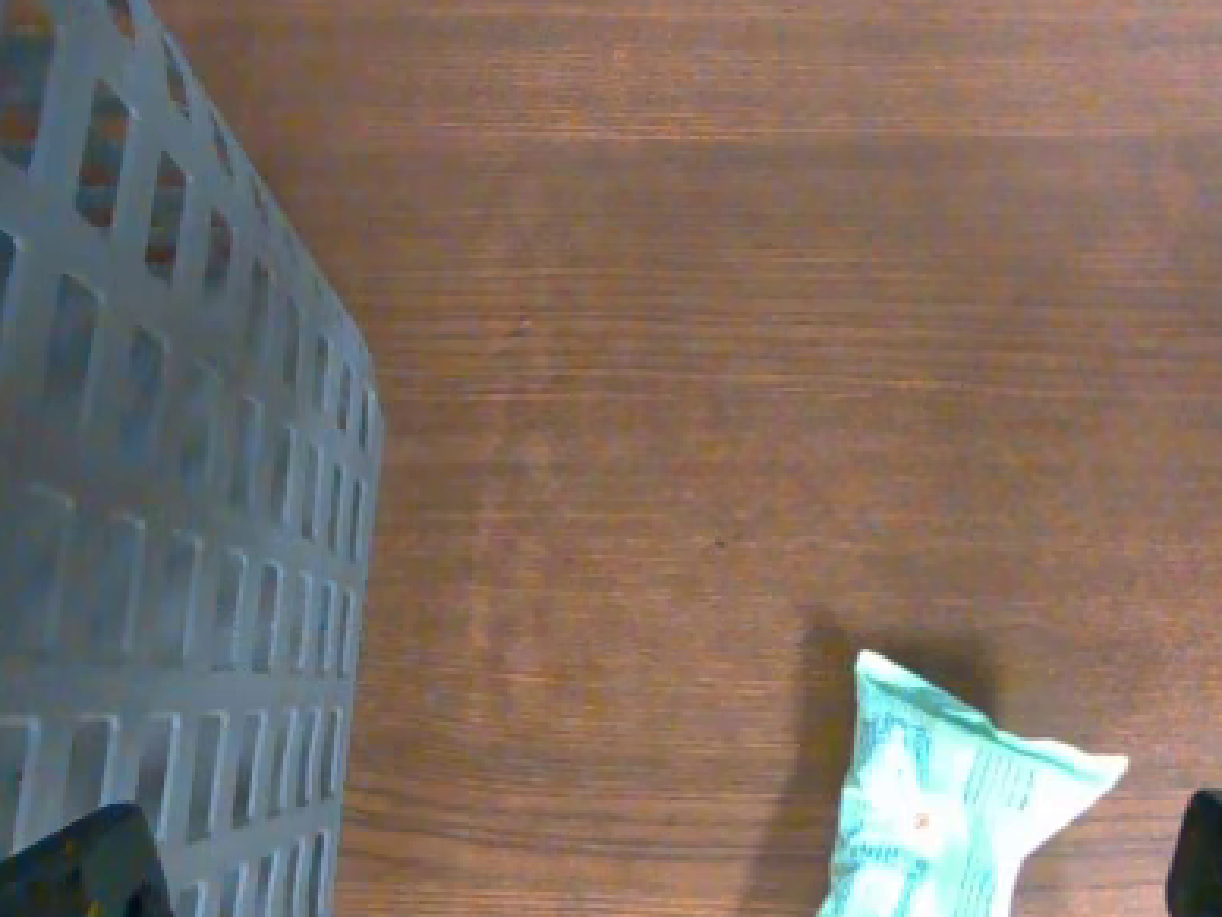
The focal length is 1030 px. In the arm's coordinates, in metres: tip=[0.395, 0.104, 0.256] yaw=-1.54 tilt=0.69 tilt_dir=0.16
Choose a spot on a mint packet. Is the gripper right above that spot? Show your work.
Mint packet: pixel (962, 795)
Where the gripper would land: (750, 769)
Gap right in the image ≈ 0.065 m
Gap up in the image ≈ -0.006 m
Image right, in the arm's axes = (cos(yaw), sin(yaw)) = (cos(-1.54), sin(-1.54)) = (0.031, -1.000)
Image up, in the arm's axes = (-sin(yaw), cos(yaw)) = (1.000, 0.031)
Move = gap right × image right + gap up × image up = 0.065 × (0.031, -1.000) + (-0.006) × (1.000, 0.031) = (-0.004, -0.065) m
New position = tip + move = (0.395, 0.104) + (-0.004, -0.065) = (0.391, 0.039) m
Length of the move = √((-0.004)² + (-0.065)²) = 0.065 m
Lined up (within 0.02 m)? 0.065 ≥ 0.02, so no
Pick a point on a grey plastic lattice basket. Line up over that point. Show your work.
Grey plastic lattice basket: pixel (80, 638)
Where the gripper would land: (750, 769)
Gap right in the image ≈ -0.108 m
Gap up in the image ≈ 0.026 m
Image right, in the arm's axes = (cos(yaw), sin(yaw)) = (cos(-1.54), sin(-1.54)) = (0.031, -1.000)
Image up, in the arm's axes = (-sin(yaw), cos(yaw)) = (1.000, 0.031)
Move = gap right × image right + gap up × image up = -0.108 × (0.031, -1.000) + 0.026 × (1.000, 0.031) = (0.023, 0.109) m
New position = tip + move = (0.395, 0.104) + (0.023, 0.109) = (0.418, 0.213) m
Length of the move = √(0.023² + 0.109²) = 0.111 m
Lined up to begin with (within 0.02 m)? 0.111 ≥ 0.02, so no
